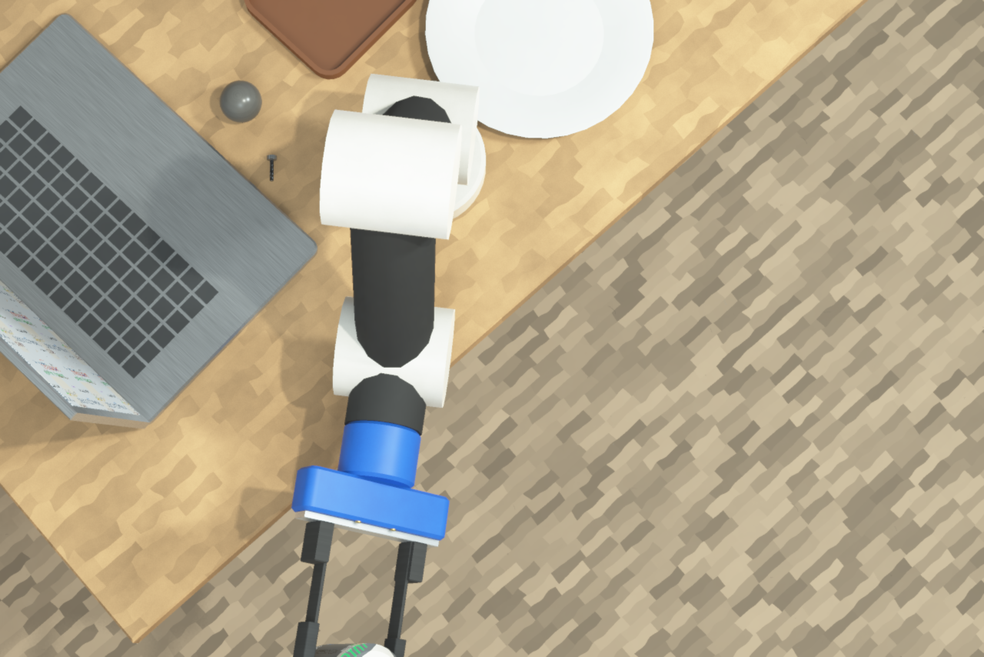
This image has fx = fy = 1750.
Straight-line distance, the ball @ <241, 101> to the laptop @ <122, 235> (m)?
around 0.17m
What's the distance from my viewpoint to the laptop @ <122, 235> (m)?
around 1.63m
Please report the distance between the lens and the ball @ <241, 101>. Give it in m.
around 1.63m
